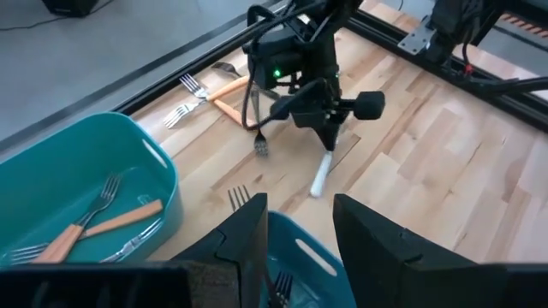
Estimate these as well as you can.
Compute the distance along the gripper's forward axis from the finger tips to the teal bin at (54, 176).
About 25.8 centimeters along the axis.

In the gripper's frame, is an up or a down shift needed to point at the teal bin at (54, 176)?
You'd move down.

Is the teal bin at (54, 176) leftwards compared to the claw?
Yes

